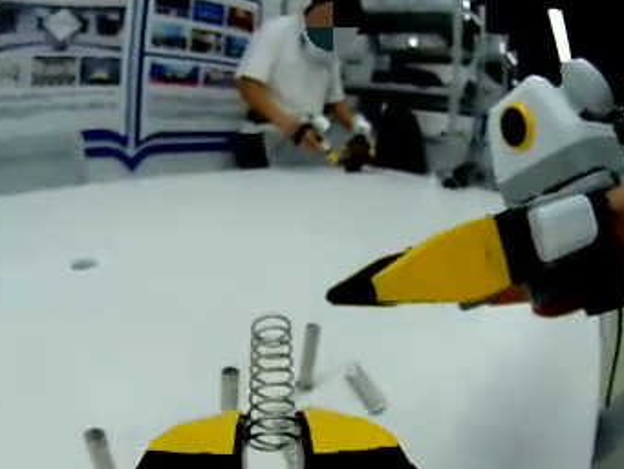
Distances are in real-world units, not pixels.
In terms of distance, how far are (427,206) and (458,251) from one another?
1.032m

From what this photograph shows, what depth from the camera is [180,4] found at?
2.085 meters

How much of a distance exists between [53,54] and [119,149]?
732 mm

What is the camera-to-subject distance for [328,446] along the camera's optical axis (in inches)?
3.26

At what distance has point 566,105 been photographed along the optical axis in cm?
16.7

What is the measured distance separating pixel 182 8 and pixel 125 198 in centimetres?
191.0

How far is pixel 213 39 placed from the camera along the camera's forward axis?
236.6cm

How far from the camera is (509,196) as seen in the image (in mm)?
215

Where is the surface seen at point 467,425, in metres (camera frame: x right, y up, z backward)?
(0.129, -0.151, -0.266)

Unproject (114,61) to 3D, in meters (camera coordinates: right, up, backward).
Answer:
(-1.129, 1.024, -1.892)

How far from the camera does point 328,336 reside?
38.5cm

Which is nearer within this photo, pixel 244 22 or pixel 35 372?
pixel 35 372

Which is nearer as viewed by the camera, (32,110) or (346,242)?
(346,242)

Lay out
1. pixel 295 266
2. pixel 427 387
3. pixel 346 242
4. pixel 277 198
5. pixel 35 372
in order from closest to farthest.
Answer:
pixel 35 372 < pixel 427 387 < pixel 295 266 < pixel 346 242 < pixel 277 198

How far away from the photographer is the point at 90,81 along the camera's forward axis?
5.988ft

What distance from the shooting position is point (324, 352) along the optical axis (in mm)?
355

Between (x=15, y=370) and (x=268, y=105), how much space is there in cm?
138.8

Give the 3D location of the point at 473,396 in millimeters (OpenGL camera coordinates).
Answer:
(147, -142, -303)

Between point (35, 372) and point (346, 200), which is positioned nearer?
point (35, 372)

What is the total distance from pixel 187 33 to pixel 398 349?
248.3 centimetres

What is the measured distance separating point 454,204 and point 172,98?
6.247 ft

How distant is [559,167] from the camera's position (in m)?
0.171

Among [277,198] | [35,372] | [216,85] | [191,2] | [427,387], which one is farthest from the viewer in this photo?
[216,85]
